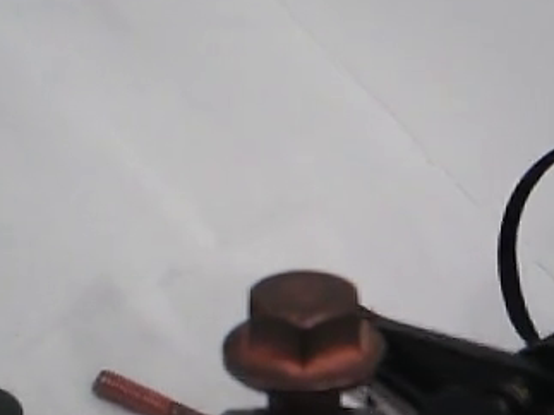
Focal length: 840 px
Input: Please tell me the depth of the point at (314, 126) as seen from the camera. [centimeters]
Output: 60.2 centimeters from the camera.
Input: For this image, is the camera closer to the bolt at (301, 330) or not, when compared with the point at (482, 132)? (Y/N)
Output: Y
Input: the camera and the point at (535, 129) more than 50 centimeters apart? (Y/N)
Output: Y
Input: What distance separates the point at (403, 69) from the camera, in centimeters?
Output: Close to 72.5 centimeters.
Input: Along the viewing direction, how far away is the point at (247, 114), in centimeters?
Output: Estimated at 54.1 centimeters.
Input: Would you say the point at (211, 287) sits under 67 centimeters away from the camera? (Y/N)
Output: Y
